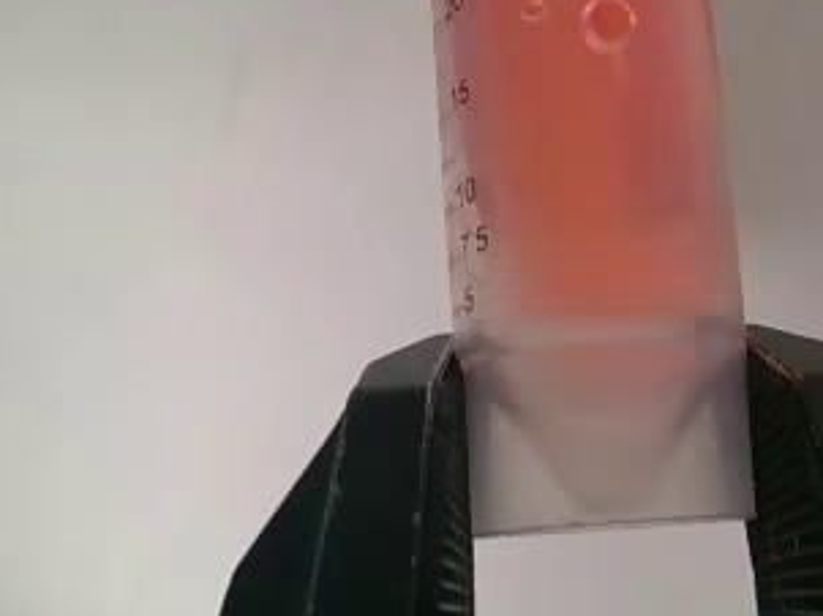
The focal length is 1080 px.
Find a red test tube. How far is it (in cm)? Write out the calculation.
Location: (581, 72)
Opposite edges: (439, 99), (717, 80)
Apparent size = sqrt((717 - 439)^2 + (99 - 80)^2) = 279 px
True size ≈ 2.6 cm
Depth = focal length * true size / apparent size = 1080 * 2.6 / 279 = 10.1 cm
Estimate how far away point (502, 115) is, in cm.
9.8
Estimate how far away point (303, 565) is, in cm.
6.8
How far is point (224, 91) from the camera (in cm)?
18.9
